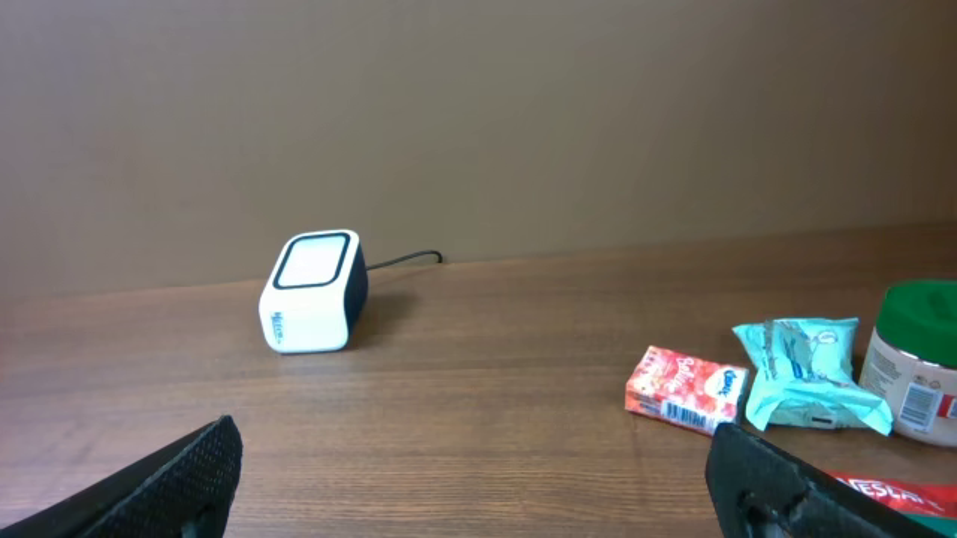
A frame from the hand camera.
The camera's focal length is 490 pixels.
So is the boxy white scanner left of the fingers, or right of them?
left
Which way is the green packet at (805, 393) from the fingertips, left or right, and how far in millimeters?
right 209 millimetres
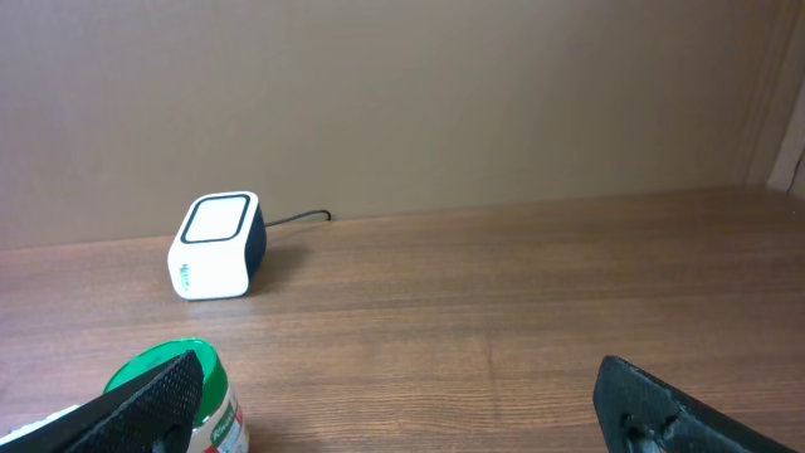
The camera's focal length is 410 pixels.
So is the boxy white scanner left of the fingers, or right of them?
left
